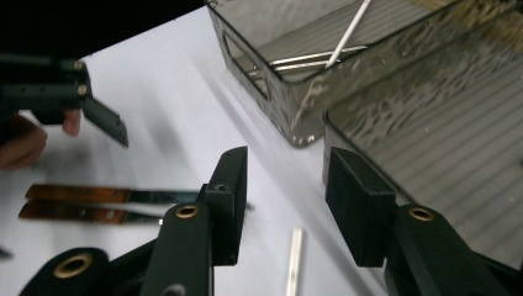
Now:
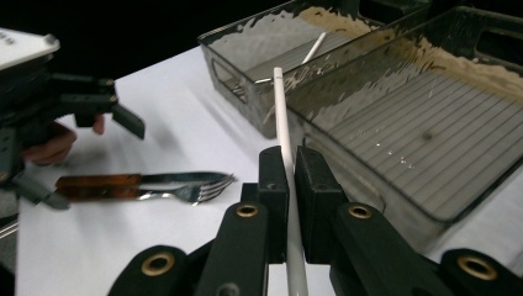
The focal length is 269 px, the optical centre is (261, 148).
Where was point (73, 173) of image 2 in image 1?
[50, 179]
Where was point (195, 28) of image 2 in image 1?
out of view
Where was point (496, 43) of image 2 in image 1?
out of view
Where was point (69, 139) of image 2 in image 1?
[37, 138]
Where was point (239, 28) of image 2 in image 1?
out of view
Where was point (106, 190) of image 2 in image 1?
[86, 210]
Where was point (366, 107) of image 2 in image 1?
[434, 109]
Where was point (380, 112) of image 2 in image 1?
[454, 118]
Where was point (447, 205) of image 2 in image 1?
out of view
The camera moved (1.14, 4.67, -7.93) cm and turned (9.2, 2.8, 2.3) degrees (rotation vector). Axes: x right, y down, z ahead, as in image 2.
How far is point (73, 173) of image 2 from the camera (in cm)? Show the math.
In image 1: (50, 179)
Lens distortion: small
Corrected for the turn = (50, 179) rotated by (-9.2, -2.8, -2.3) degrees = (22, 236)
Disparity in y = 236 - 173 = 63 px
Pixels from centre = 236 - 148 = 88 px
Depth = (focal length * move down - pixels from centre * move ahead) / disparity = (269 * 4.67 - 88 * (-7.93)) / 63 = (1256.23 - (-697.84)) / 63 = 1954.07 / 63 = 31.0 cm
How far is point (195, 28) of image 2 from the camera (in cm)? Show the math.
In image 1: out of view, so can't triangulate
Estimated depth ~ 54.5 cm
